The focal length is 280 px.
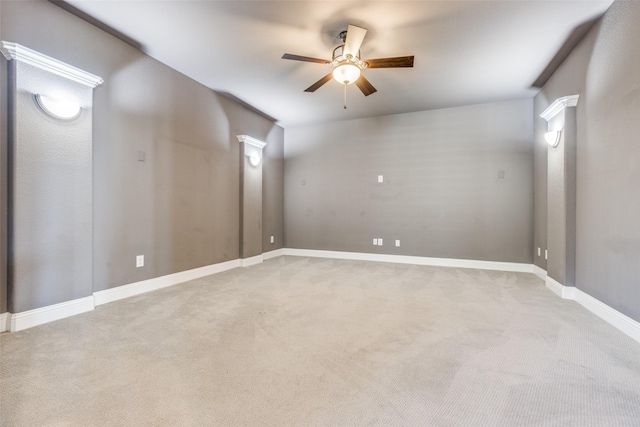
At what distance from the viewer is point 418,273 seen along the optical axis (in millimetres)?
4242

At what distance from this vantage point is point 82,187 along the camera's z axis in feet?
8.43

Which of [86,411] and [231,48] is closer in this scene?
[86,411]

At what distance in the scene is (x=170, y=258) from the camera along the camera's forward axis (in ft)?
11.6

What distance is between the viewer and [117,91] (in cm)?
295

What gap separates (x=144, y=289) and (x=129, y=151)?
1557 millimetres

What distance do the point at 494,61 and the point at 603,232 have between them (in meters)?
2.17

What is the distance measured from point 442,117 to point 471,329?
3.85 metres

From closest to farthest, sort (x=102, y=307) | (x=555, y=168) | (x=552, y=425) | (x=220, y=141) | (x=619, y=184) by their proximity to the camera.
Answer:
(x=552, y=425), (x=619, y=184), (x=102, y=307), (x=555, y=168), (x=220, y=141)

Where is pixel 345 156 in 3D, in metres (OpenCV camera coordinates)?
(0.51, -1.15, 5.64)

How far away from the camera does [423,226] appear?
16.5 feet

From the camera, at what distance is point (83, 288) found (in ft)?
8.51

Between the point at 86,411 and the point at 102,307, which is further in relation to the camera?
the point at 102,307

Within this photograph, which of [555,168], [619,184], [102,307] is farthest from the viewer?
[555,168]

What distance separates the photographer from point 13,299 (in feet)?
7.15

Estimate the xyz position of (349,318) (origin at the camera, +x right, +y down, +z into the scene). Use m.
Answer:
(0.26, 0.93, 2.49)

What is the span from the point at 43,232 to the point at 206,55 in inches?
94.1

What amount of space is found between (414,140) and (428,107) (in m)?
0.59

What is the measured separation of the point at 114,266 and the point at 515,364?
3.59 meters

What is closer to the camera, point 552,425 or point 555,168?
point 552,425

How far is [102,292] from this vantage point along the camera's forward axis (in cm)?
281

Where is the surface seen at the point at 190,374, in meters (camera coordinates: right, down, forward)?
(-0.75, 0.93, 1.62)

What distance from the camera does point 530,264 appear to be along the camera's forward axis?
4.36m
